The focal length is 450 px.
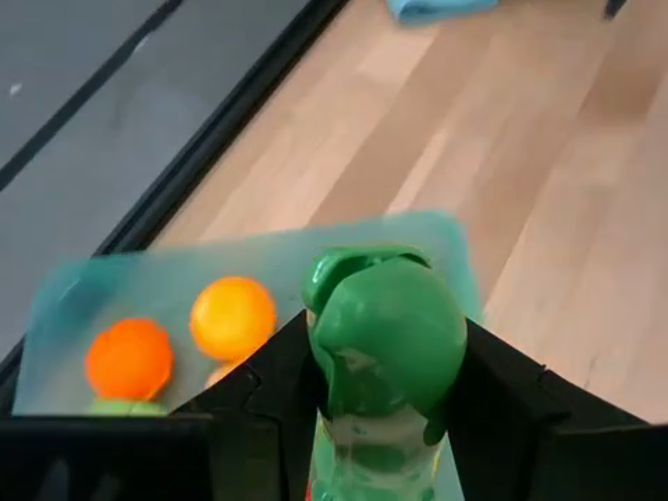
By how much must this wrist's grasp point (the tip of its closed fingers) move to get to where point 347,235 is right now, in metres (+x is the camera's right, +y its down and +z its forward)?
(-0.001, -0.031, 0.224)

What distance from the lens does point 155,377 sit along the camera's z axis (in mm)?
280

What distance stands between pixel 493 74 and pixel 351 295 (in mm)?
376

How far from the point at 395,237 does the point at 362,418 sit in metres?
0.25

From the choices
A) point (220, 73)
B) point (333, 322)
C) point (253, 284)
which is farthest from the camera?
point (220, 73)

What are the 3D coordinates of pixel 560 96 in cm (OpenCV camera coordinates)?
(18.8, -12.8, 37.1)

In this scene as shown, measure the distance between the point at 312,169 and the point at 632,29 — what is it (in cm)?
31.2

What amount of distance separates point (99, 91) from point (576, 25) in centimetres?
171.7

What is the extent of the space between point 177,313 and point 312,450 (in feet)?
0.83

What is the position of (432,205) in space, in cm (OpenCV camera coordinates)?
(7.4, -3.4, 33.9)

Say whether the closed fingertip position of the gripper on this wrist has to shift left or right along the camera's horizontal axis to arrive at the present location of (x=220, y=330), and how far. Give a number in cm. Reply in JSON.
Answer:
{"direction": "left", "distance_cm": 7.8}

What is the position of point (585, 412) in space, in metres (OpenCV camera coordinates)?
(0.034, 0.022, 0.060)

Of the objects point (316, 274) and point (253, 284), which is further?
point (253, 284)

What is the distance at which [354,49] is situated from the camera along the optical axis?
1.372ft

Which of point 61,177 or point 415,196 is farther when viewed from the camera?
point 61,177

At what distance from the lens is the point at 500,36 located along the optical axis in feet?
1.33

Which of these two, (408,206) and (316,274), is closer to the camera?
(316,274)

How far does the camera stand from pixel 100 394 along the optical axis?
0.27 metres

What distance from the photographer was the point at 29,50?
1.82 meters

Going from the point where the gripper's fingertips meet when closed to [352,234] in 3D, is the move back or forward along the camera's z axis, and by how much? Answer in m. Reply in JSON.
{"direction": "forward", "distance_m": 0.224}

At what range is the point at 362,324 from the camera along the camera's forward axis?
0.07m

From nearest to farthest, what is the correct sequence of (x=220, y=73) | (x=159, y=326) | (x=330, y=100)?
(x=159, y=326) < (x=330, y=100) < (x=220, y=73)

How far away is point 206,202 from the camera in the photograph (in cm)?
35.7

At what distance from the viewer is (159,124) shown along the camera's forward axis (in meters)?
1.57

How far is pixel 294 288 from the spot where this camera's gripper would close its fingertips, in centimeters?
21.4

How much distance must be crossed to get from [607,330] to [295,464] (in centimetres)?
27.9

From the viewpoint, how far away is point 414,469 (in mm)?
91
